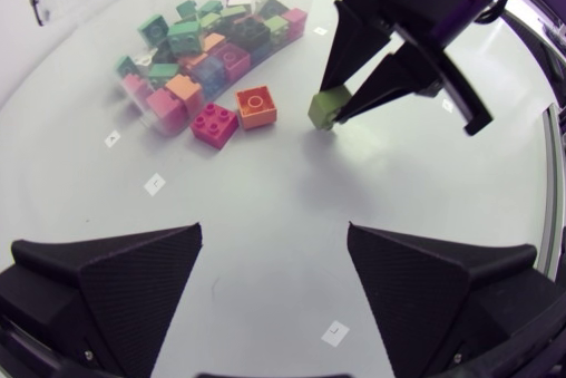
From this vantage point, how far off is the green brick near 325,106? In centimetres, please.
19.1
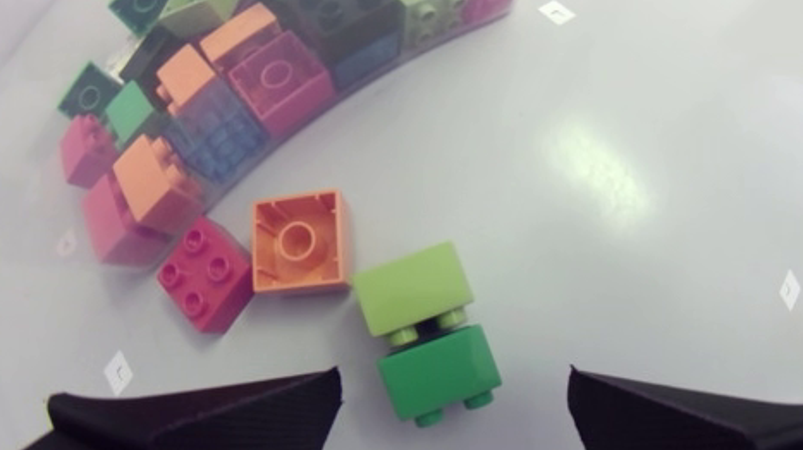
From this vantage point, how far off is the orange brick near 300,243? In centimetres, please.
12.6
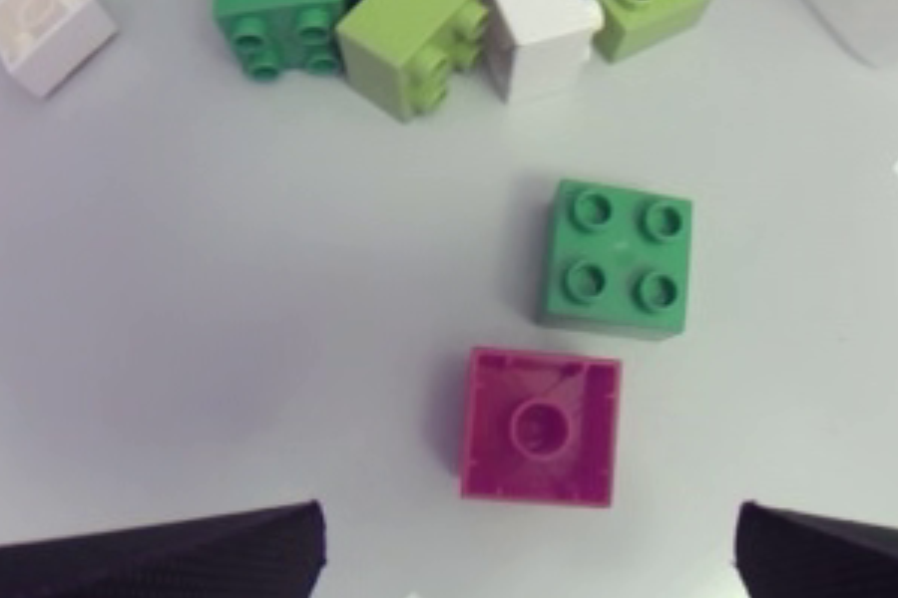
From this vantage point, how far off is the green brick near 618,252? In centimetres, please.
14.9
